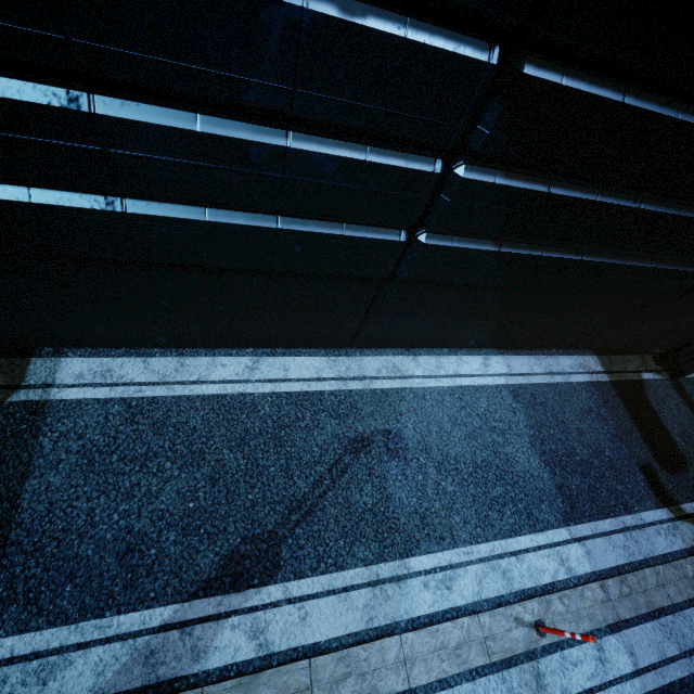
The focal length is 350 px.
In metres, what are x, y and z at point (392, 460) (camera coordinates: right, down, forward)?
(0.78, 1.96, 6.00)

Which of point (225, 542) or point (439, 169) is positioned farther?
point (225, 542)

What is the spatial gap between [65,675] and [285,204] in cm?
562

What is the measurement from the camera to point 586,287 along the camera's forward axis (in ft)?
19.4

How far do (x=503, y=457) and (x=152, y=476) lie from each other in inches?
236

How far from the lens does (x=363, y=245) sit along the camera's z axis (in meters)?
4.30

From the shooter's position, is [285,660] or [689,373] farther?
[689,373]

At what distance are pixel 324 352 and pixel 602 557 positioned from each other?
241 inches

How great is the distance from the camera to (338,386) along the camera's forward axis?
6.47 metres

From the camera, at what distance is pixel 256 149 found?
3100mm

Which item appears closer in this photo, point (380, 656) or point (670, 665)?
point (380, 656)

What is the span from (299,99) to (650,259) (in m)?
6.01

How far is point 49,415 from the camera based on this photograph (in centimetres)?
501

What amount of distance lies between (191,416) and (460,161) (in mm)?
5132

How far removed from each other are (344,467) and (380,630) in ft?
7.13

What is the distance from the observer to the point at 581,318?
7.32m

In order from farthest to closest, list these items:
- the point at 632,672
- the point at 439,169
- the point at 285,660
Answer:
the point at 632,672, the point at 285,660, the point at 439,169

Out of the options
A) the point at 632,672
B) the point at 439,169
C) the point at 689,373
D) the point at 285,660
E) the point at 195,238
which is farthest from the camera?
the point at 689,373

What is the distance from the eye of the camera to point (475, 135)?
3.37 meters

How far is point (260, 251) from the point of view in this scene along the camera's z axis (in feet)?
13.5

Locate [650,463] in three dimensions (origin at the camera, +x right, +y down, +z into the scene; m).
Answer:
(6.51, 2.50, 7.45)

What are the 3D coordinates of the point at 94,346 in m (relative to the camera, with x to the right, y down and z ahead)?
(-4.07, -0.01, 5.60)

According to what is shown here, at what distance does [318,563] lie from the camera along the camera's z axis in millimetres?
4926
